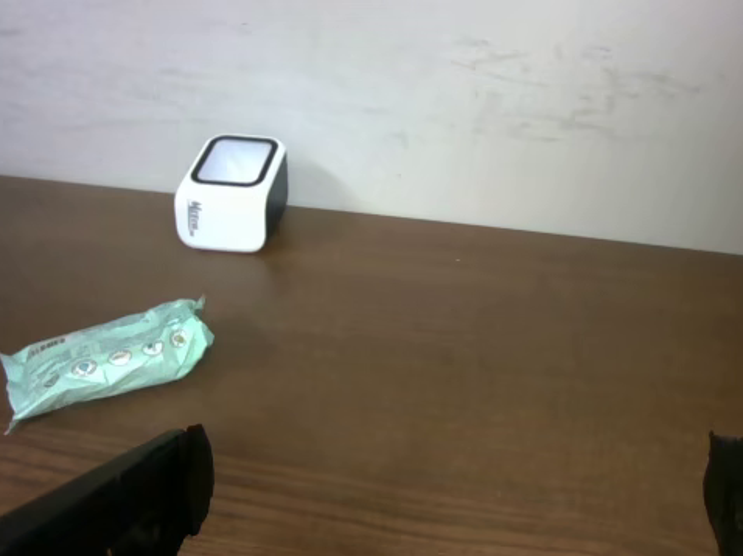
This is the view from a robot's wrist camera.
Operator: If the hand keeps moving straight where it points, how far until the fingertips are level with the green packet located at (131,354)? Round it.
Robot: 20 cm
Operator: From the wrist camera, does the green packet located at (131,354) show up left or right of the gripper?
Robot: left
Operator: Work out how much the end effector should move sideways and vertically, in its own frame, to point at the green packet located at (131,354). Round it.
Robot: 20 cm to the left; 11 cm down
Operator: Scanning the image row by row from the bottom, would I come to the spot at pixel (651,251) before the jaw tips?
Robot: no
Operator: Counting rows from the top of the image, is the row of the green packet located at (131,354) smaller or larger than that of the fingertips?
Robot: smaller
